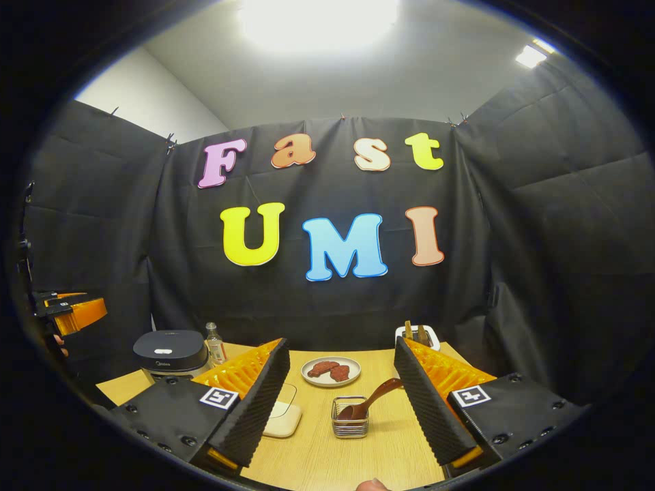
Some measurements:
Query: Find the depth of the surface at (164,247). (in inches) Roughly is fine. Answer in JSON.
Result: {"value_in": 37}
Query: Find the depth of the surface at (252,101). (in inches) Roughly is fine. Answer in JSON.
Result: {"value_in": 79}
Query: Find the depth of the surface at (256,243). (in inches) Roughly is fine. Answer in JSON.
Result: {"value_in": 39}
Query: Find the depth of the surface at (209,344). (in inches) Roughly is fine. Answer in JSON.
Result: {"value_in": 26}
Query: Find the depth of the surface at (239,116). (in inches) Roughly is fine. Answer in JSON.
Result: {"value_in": 88}
